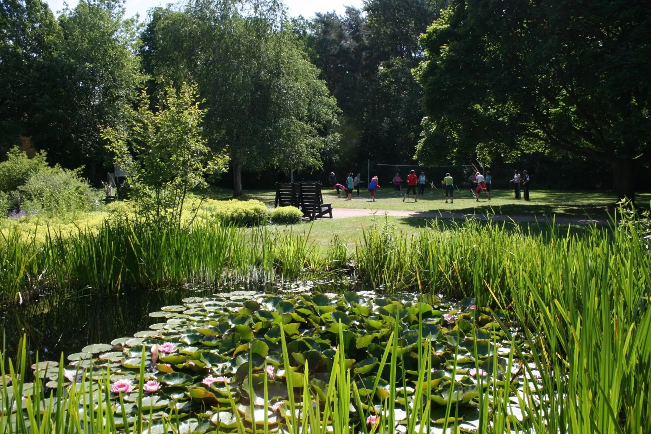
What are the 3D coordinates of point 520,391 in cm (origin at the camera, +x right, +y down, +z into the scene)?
(106, 95, 281)

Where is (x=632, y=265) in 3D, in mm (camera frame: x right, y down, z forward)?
(1460, 230, 2447)

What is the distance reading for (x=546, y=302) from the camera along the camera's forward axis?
3271 millimetres

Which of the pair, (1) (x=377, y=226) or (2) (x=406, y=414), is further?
(1) (x=377, y=226)

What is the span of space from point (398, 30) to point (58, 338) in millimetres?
40414

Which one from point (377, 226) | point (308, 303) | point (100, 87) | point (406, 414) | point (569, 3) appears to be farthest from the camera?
point (100, 87)

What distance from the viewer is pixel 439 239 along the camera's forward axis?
618cm

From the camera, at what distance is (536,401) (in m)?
2.48

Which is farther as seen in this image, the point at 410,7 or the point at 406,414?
the point at 410,7

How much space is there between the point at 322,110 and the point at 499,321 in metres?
30.7

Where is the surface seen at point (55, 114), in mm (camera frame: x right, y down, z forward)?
(-15007, -5698, 28609)

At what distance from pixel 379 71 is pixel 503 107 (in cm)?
2477

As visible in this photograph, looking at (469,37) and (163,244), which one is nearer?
(163,244)

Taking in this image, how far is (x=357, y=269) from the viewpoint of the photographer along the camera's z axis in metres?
6.56

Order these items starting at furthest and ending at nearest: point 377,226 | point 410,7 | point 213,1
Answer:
point 410,7 > point 213,1 > point 377,226

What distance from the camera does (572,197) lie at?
26219 mm

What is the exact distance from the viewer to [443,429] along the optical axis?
1.42 m

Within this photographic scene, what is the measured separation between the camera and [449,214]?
16422mm

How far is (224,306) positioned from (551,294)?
9.51 feet

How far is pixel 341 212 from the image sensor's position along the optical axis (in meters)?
17.4

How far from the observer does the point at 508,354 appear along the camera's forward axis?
3258 millimetres

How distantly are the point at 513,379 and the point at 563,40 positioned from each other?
1539cm

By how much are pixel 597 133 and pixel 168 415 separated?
17.4 metres
